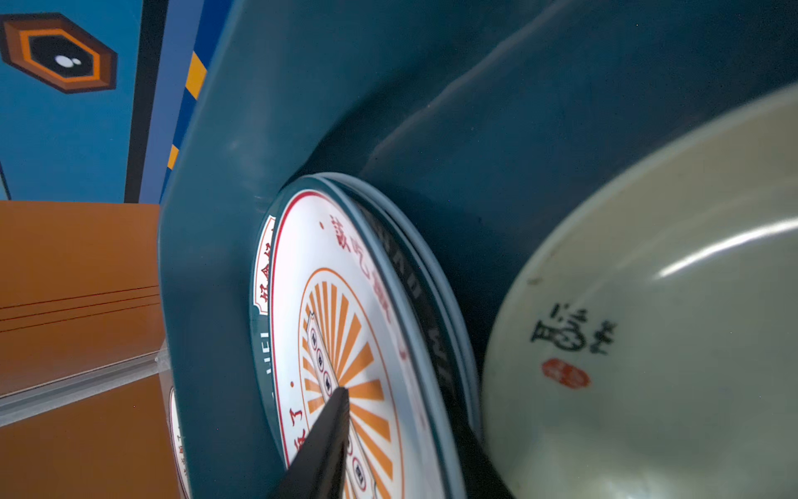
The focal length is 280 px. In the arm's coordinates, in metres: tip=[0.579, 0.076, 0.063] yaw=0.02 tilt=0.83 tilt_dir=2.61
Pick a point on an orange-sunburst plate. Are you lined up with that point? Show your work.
Orange-sunburst plate: at (345, 324)
Spot straight below the gripper: (401, 391)
Error right in the picture ~ -0.038 m
Error up in the picture ~ 0.012 m
Picture right, in the arm's axes = (cos(yaw), sin(yaw)) = (cos(0.02), sin(0.02)) = (1.000, 0.020)
Picture up, in the arm's axes = (-sin(yaw), cos(yaw)) = (-0.020, 1.000)
Move = error right * picture right + error up * picture up = -0.038 * (1.000, 0.020) + 0.012 * (-0.020, 1.000) = (-0.038, 0.011) m
Goal = tip + move = (0.579, 0.076) + (-0.038, 0.011) = (0.541, 0.087) m
Distance to move = sqrt((-0.038)**2 + 0.011**2) = 0.040 m
Lined up (within 0.02 m)? 0.040 >= 0.02, so no
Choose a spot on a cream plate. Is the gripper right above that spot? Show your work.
Cream plate: at (670, 345)
Spot straight below the gripper: (401, 391)
Error right in the picture ~ 0.069 m
Error up in the picture ~ 0.028 m
Picture right, in the arm's axes = (cos(yaw), sin(yaw)) = (cos(0.02), sin(0.02)) = (1.000, 0.020)
Picture up, in the arm's axes = (-sin(yaw), cos(yaw)) = (-0.020, 1.000)
Move = error right * picture right + error up * picture up = 0.069 * (1.000, 0.020) + 0.028 * (-0.020, 1.000) = (0.068, 0.029) m
Goal = tip + move = (0.579, 0.076) + (0.068, 0.029) = (0.647, 0.105) m
Distance to move = sqrt(0.068**2 + 0.029**2) = 0.074 m
Lined up (within 0.02 m)? 0.074 >= 0.02, so no
